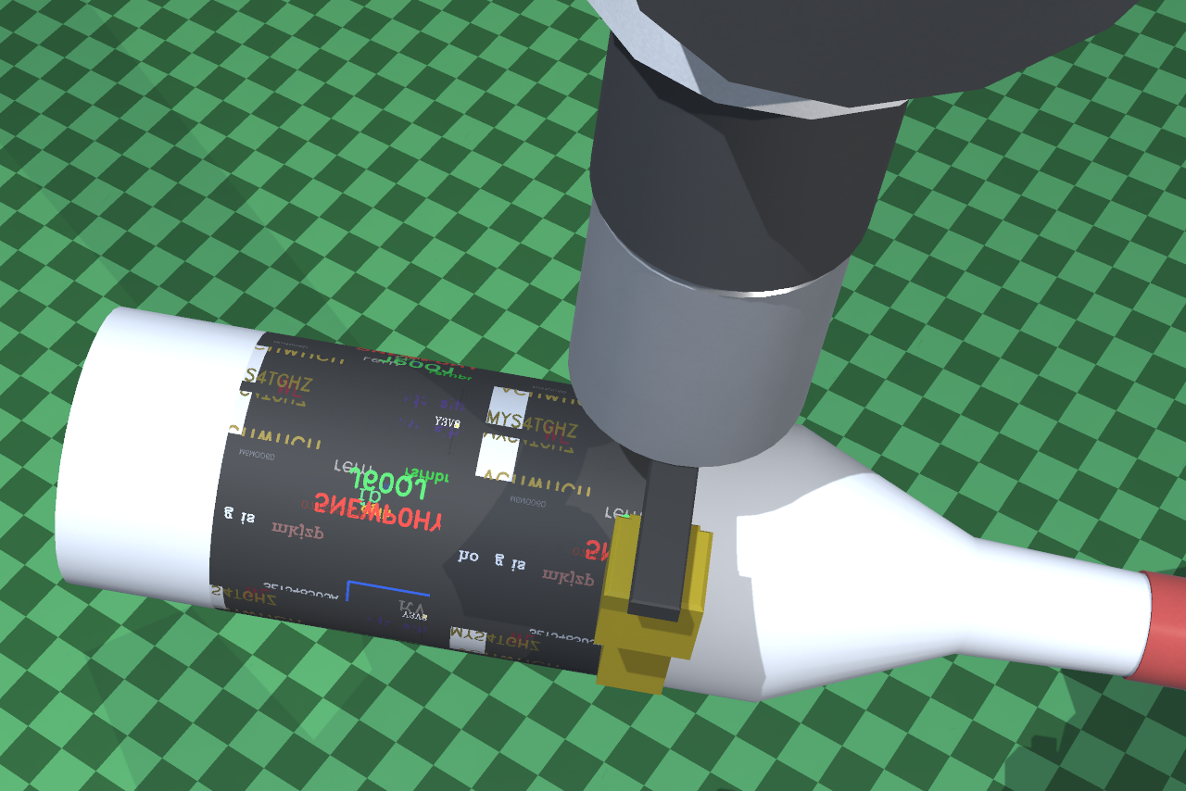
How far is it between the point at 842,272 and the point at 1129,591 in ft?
0.504

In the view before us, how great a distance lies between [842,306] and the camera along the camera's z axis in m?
2.155

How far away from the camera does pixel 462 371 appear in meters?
0.540

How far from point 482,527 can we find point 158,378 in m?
0.091

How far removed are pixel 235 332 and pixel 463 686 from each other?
1390 millimetres

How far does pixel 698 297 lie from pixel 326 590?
0.489 ft

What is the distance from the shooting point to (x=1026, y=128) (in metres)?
2.299

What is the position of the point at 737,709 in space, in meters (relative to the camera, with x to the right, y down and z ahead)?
(0.132, 0.288, 1.869)

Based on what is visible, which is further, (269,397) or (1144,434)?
(1144,434)

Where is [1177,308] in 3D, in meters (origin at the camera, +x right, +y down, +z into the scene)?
(0.609, -0.090, 2.128)

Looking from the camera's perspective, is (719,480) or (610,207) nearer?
(610,207)

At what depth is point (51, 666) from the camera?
1938mm

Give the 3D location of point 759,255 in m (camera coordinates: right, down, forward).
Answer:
(0.034, -0.028, 0.413)

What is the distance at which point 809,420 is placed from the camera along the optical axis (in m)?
2.066

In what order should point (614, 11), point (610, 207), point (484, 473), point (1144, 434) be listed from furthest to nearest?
point (1144, 434) > point (484, 473) > point (610, 207) > point (614, 11)

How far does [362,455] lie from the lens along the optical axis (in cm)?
51.5

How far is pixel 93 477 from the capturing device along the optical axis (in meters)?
0.514

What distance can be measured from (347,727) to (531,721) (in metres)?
0.169

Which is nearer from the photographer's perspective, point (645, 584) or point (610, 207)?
point (610, 207)

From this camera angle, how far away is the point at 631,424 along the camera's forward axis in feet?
1.537

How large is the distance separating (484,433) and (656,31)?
0.175 meters

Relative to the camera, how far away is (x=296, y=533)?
51.5 centimetres

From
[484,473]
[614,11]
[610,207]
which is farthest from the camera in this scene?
[484,473]
